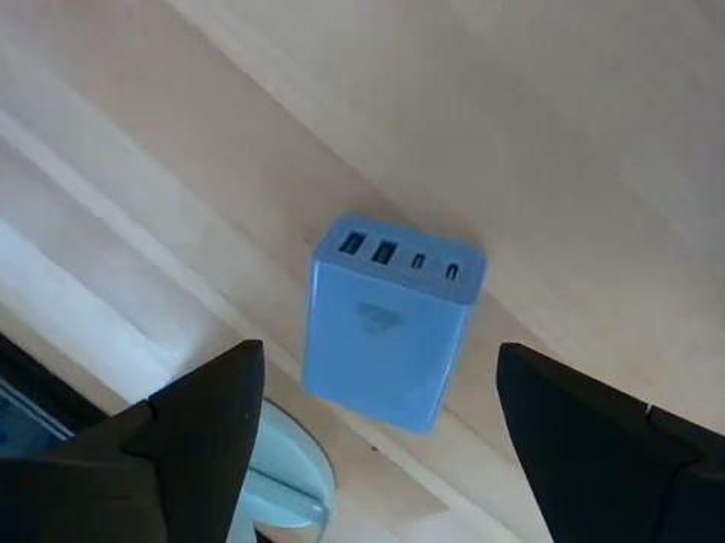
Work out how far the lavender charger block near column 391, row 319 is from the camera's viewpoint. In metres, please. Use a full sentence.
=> In camera coordinates, the lavender charger block near column 391, row 319 has a depth of 0.132 meters.
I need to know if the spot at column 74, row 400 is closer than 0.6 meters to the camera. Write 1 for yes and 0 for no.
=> 1
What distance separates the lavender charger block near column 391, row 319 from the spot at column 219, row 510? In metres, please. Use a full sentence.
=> A straight line from the lavender charger block near column 391, row 319 to the spot at column 219, row 510 would be 0.067 meters long.
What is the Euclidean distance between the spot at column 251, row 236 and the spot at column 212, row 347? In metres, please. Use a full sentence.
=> The segment joining the spot at column 251, row 236 and the spot at column 212, row 347 has a length of 0.070 meters.
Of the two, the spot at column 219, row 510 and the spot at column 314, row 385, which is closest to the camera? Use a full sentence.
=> Between the spot at column 314, row 385 and the spot at column 219, row 510, the nearer to the camera turns out to be the spot at column 219, row 510.
